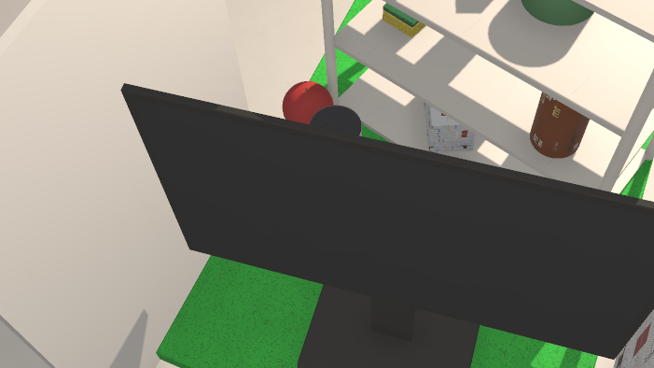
Query: Who is nearer to the camera, the spot at pixel (334, 113) or the monitor @ (411, 246)?
Result: The monitor @ (411, 246)
Query: Of the spot at pixel (304, 65) and the spot at pixel (342, 79), which sits deeper in the scene?
Result: The spot at pixel (304, 65)
Query: Distance of the spot at pixel (450, 300) from camera < 1.9 m? Reply YES or NO.
Result: YES
Query: Check whether the distance from the camera to the spot at pixel (128, 32) is below 1 m. Reply YES or NO.
Result: NO
Query: Distance from the spot at pixel (342, 79) to the monitor @ (411, 246)? Round it.
Result: Roughly 0.6 m
Query: Find out if the spot at pixel (388, 96) is farther than 2 m from the camera
Reply YES or NO.
Result: NO
Query: What's the range from the camera to the spot at pixel (410, 348)? Round it.
Result: Roughly 1.1 m
Query: how far is it the spot at pixel (304, 65) to the spot at pixel (334, 113)
Round it.
Result: Roughly 1.3 m
